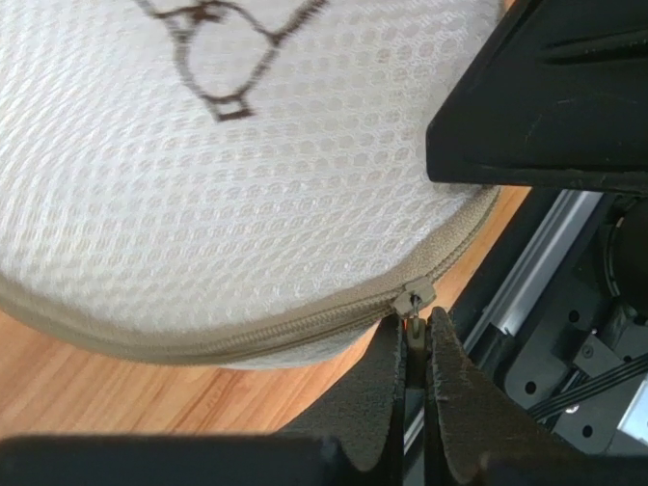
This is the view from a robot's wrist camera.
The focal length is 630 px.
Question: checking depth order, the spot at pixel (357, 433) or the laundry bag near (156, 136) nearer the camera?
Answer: Looks like the spot at pixel (357, 433).

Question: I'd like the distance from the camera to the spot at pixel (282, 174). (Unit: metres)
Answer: It's 0.140 metres away.

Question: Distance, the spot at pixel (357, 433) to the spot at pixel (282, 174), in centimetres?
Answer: Around 7.4 centimetres.

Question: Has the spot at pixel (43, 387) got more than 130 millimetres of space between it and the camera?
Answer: yes

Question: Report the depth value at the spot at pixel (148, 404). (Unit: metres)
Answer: About 0.250 metres from the camera.

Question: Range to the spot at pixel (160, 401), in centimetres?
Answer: Depth: 25.2 centimetres.

